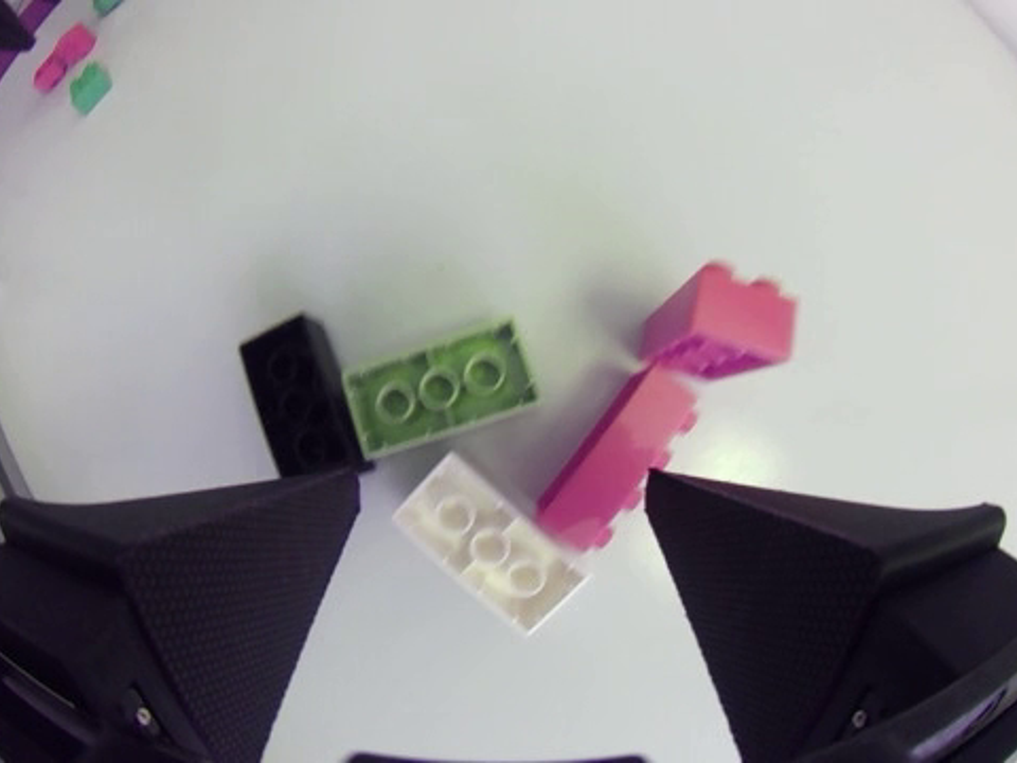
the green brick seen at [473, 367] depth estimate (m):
0.160
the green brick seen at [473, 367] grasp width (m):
0.030
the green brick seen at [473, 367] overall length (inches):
2.4
